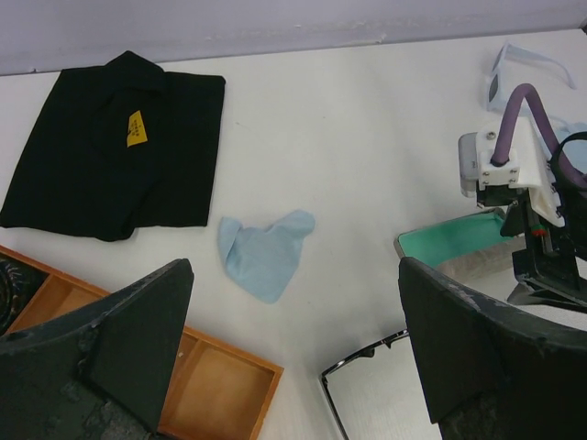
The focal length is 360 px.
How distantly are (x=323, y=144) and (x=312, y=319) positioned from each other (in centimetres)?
25.4

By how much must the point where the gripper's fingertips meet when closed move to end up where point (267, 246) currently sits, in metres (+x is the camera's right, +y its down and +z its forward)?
(-0.035, 0.013, 0.278)

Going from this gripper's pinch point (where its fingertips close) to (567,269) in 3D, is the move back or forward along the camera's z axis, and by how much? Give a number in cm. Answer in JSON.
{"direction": "forward", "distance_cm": 9.7}

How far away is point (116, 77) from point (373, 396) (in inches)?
20.93

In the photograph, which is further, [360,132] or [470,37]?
[470,37]

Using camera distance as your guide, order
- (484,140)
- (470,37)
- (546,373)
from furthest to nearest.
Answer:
1. (470,37)
2. (484,140)
3. (546,373)

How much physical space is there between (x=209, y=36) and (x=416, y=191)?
1.360 feet

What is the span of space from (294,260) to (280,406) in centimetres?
16.0

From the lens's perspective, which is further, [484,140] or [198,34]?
[198,34]

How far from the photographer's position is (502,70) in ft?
2.071

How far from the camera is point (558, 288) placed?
0.797 feet

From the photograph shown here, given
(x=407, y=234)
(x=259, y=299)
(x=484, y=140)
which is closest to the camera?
(x=484, y=140)

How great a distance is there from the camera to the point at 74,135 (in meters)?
0.472

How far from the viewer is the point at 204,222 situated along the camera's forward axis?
1.475ft

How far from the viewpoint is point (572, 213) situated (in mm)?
245

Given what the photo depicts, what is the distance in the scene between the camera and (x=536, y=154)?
0.224 metres

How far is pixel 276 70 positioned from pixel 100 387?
1.920 ft

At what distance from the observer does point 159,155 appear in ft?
1.560

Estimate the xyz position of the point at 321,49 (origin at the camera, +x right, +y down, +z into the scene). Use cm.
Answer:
(3.9, -29.9, 62.4)

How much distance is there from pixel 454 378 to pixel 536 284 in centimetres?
19.5

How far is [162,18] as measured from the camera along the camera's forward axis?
0.540 meters

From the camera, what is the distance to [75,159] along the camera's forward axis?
45.7 centimetres

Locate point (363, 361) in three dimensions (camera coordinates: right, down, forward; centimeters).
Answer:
(7.1, 15.7, 39.3)

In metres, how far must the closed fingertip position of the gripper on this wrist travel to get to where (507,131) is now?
0.168

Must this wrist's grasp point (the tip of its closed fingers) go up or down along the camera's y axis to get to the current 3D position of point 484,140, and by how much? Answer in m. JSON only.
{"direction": "up", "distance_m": 0.070}

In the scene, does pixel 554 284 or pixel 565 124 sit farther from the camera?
pixel 565 124

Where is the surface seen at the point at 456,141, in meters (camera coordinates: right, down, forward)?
(0.242, -0.120, 0.548)
